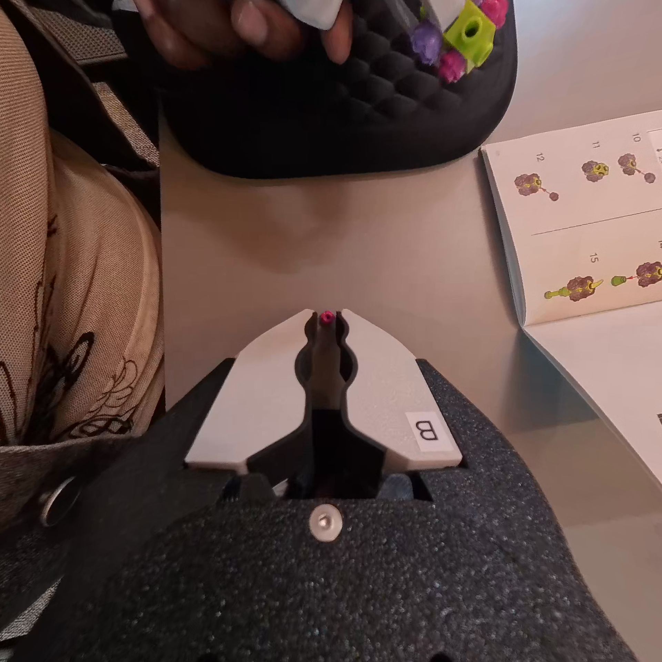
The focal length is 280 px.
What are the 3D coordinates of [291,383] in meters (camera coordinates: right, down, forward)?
(-0.012, 0.016, 0.085)

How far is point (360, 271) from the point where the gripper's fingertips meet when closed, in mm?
30

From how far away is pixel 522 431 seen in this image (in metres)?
0.145

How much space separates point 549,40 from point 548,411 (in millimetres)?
203

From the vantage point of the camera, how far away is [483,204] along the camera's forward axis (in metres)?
0.151

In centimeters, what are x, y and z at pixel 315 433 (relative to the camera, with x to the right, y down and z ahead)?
(-0.8, 5.3, 14.4)

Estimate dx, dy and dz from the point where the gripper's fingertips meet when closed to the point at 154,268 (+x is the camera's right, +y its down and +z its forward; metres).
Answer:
(-0.109, -0.031, 0.030)

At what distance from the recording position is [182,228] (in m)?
0.154

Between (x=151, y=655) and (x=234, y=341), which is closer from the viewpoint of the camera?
(x=151, y=655)

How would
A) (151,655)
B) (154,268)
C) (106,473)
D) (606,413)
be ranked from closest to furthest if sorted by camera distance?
(151,655) → (606,413) → (106,473) → (154,268)

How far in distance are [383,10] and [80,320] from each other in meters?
0.216

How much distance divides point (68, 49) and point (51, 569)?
344 mm

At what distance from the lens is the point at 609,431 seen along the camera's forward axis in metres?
0.144

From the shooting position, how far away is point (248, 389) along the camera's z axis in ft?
0.270

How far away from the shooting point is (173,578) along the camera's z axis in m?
0.043

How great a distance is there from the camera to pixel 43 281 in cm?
11.5

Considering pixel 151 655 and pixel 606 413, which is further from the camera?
pixel 606 413

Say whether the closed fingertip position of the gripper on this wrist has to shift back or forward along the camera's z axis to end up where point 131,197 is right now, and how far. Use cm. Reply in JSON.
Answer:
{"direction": "forward", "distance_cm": 3.9}

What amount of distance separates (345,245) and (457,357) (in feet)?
0.279

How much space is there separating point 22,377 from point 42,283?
3.8 cm

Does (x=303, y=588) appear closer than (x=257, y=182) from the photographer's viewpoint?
Yes

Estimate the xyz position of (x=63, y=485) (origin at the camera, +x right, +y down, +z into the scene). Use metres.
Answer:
(-0.105, 0.061, 0.109)

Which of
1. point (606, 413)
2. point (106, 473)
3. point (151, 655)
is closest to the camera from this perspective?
point (151, 655)

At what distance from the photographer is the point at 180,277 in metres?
0.153

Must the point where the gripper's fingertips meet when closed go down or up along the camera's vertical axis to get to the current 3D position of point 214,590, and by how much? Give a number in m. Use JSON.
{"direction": "down", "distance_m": 0.048}

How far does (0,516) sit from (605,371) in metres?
0.231

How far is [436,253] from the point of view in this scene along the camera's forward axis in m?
0.151
